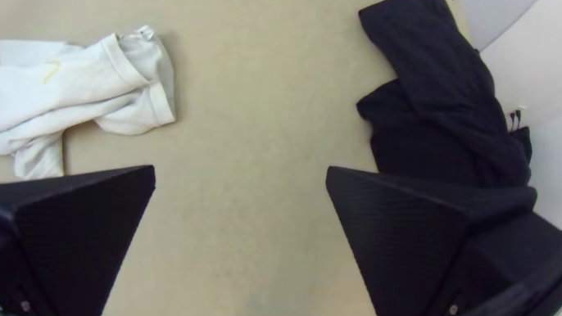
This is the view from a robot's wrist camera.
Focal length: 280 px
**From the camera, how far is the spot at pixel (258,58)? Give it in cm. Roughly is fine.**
30 centimetres

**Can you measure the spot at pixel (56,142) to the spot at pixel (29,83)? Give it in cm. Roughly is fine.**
8 centimetres

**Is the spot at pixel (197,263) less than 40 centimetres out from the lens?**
Yes

